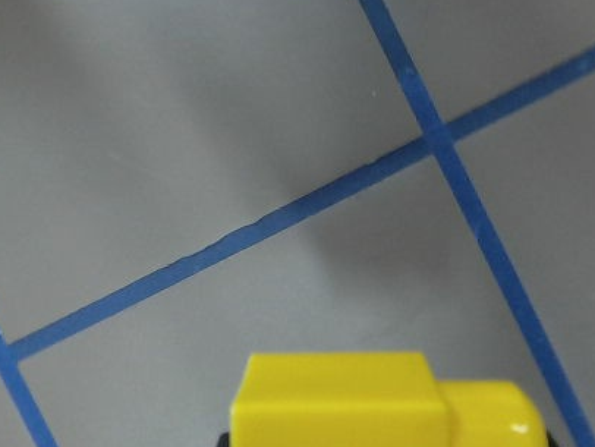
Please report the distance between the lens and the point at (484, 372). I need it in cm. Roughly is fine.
32cm
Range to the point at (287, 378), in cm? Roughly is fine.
13cm
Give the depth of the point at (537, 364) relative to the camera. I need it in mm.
312mm
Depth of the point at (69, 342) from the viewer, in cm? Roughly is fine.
34cm
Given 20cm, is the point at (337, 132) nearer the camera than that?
no
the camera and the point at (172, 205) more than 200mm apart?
yes
